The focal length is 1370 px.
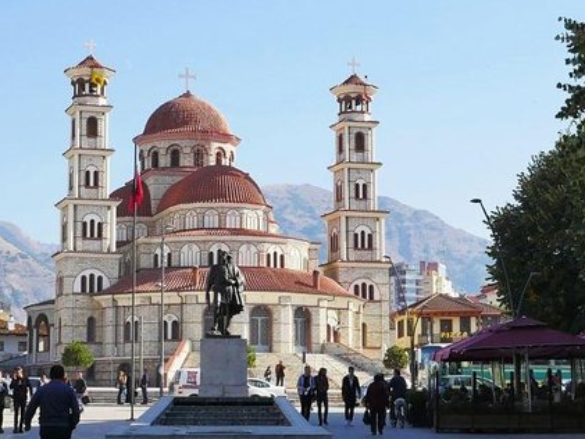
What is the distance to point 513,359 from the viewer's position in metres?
37.1

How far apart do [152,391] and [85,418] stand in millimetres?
30413

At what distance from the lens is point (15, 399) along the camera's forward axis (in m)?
34.0

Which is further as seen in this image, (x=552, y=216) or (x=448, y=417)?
(x=552, y=216)

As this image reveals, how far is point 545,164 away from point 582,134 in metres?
26.3

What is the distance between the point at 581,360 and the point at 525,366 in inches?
349

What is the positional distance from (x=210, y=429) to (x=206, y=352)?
9886mm

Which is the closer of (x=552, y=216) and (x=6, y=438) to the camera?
(x=6, y=438)

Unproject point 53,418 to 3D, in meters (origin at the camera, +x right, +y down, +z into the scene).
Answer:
(-2.78, 2.32, 15.87)

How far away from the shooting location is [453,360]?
3571 cm

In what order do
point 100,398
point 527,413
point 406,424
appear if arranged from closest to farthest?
point 527,413 → point 406,424 → point 100,398

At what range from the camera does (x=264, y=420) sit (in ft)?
93.3

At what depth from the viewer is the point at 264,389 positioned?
2106 inches

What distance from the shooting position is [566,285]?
142 ft

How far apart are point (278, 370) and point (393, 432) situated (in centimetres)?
2220

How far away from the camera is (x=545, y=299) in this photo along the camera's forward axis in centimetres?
4315

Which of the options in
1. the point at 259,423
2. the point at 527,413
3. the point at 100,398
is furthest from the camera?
the point at 100,398

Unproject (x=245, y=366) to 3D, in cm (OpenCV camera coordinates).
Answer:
(-119, 369, 3446)

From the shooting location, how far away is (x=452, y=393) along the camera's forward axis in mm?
36767

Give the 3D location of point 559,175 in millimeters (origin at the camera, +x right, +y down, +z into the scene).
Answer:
(8449, -1390, 43568)

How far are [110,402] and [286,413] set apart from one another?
129ft

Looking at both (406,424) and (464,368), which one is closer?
(406,424)

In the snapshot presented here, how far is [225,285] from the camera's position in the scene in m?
35.8
